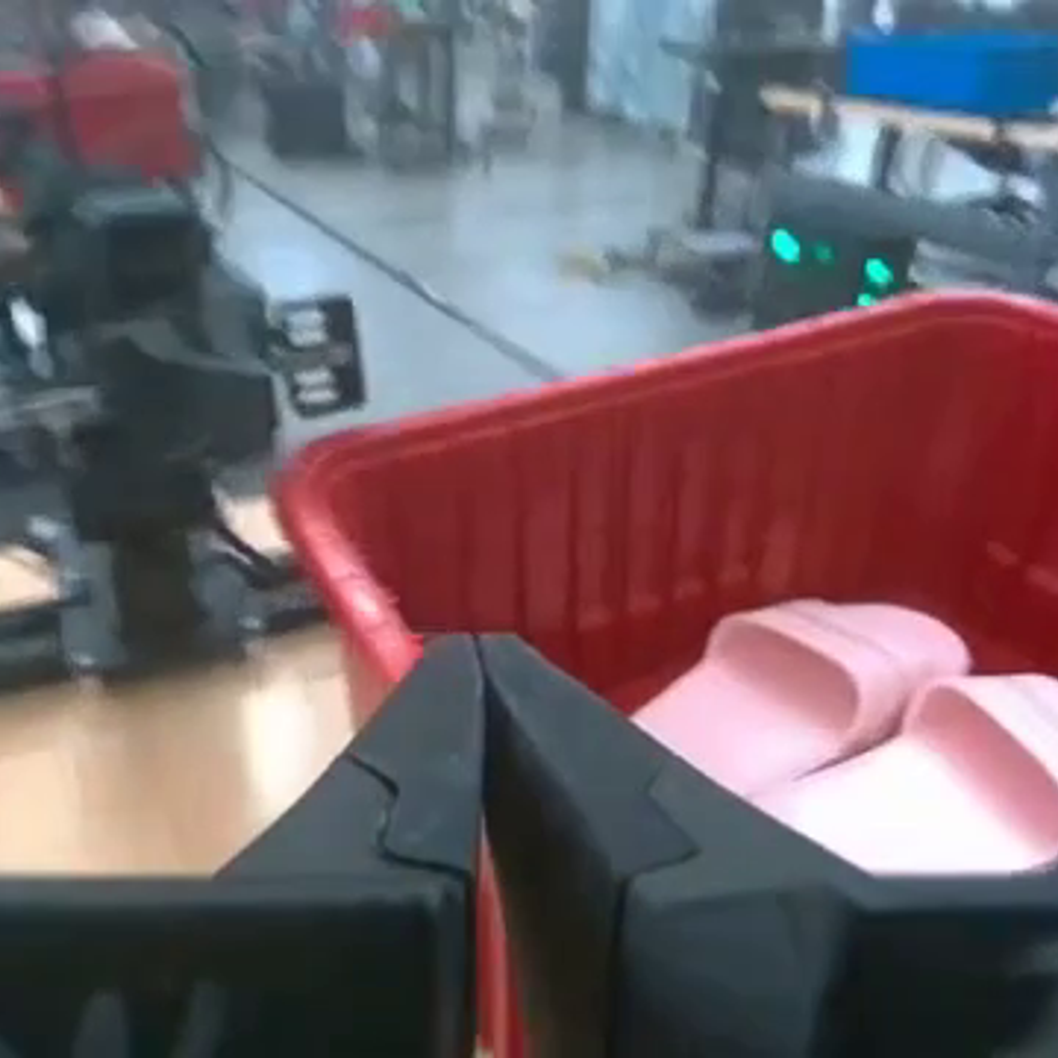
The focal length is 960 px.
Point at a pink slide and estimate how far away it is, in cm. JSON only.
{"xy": [794, 692], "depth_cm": 51.3}
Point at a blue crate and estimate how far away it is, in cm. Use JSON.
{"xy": [991, 74], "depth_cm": 300.4}
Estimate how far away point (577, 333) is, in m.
3.815
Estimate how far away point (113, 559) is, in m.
0.607
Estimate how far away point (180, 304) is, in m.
0.448
